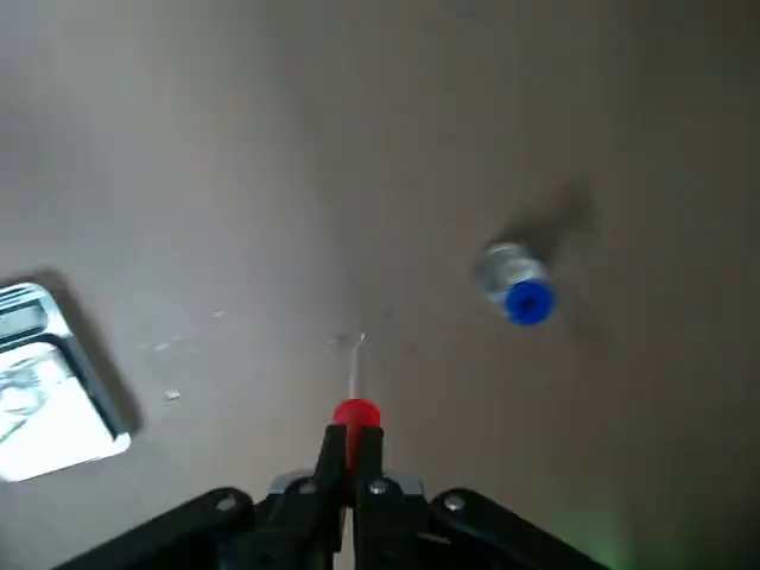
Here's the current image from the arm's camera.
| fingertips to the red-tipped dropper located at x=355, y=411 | 0.013 m |
